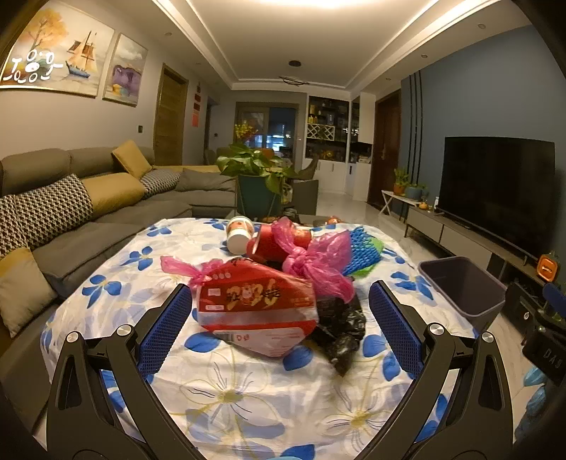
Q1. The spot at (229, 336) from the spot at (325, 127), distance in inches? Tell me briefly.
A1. roughly 204.2 inches

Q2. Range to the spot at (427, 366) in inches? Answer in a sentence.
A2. It's 1.9 inches away.

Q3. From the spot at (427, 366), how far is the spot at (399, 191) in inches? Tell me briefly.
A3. Close to 120.1 inches.

